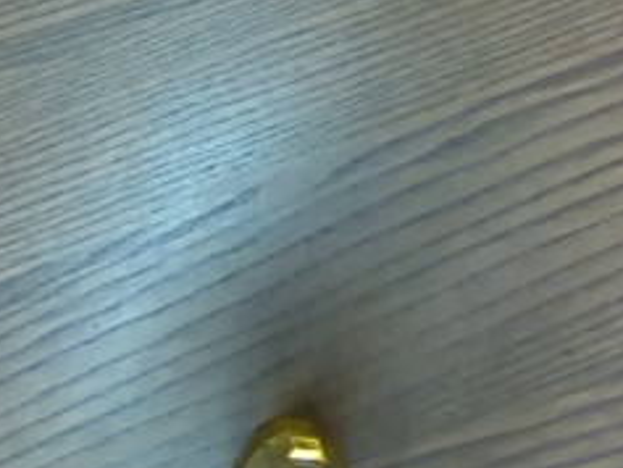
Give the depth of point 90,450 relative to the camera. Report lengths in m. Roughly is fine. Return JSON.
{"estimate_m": 0.34}
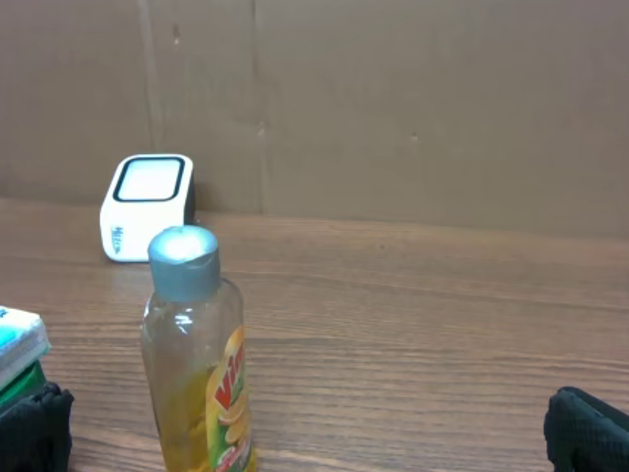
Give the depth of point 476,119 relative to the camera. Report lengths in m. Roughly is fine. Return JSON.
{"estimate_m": 0.56}
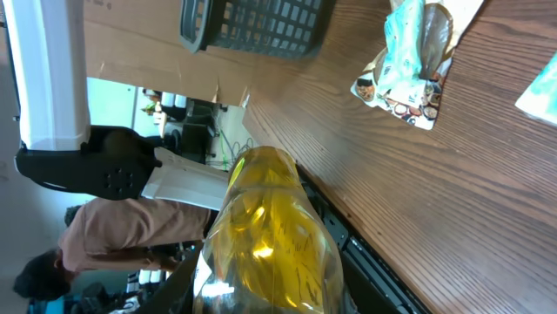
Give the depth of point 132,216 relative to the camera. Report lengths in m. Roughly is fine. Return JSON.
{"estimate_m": 1.43}
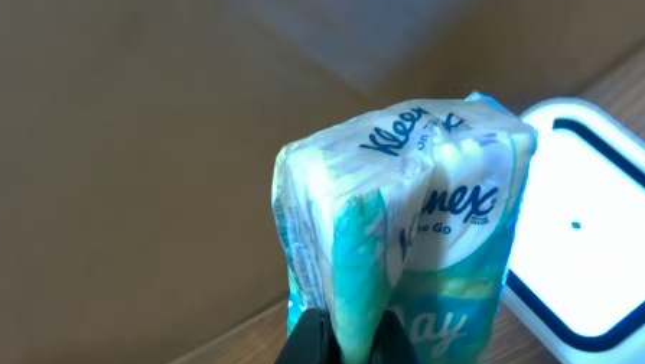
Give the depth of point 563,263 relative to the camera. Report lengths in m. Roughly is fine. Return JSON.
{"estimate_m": 0.19}
